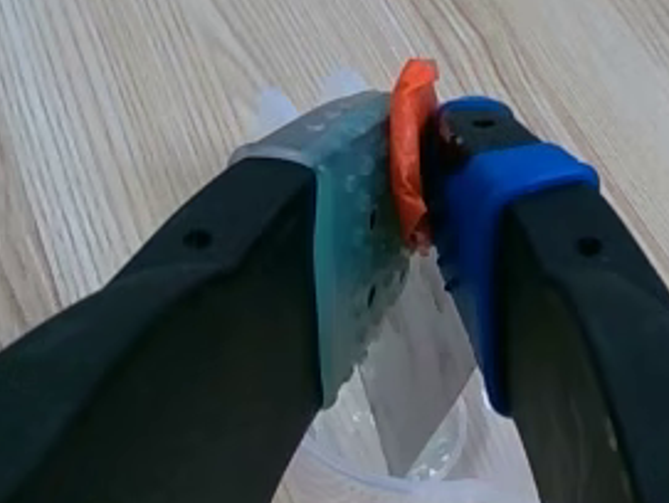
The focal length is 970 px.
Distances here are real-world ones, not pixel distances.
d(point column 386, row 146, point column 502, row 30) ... 28.8 cm
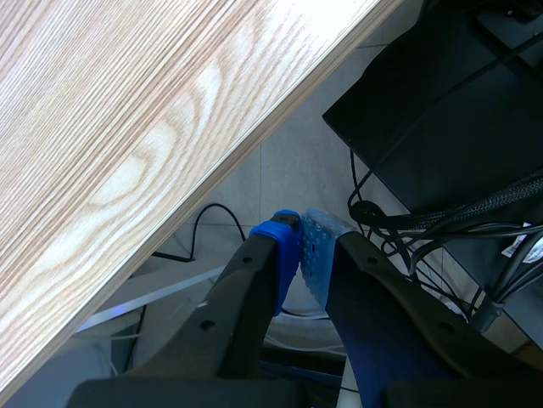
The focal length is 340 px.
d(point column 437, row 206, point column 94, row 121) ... 28.7 cm
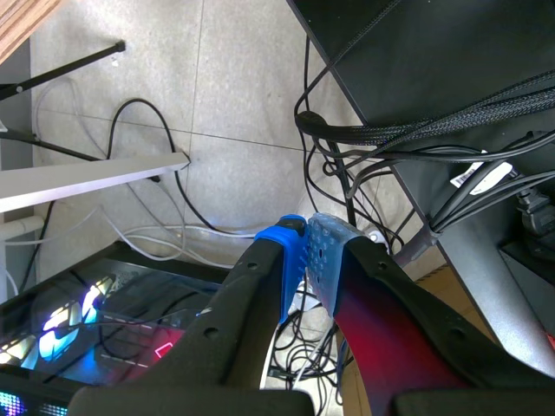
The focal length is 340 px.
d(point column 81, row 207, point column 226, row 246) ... 44.7 cm
